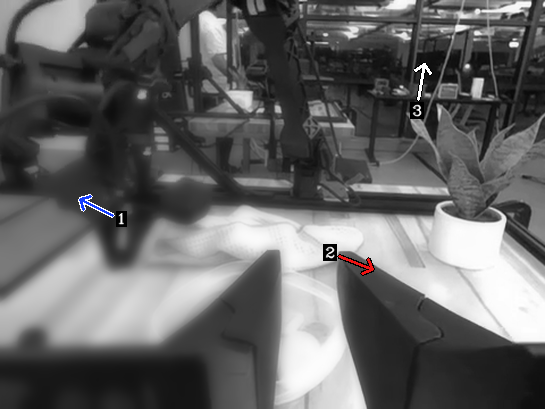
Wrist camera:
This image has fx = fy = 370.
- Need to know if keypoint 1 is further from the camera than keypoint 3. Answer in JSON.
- {"estimate": false}
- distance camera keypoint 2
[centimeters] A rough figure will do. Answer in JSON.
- {"estimate_cm": 9}
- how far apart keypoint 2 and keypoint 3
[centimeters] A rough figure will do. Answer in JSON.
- {"estimate_cm": 467}
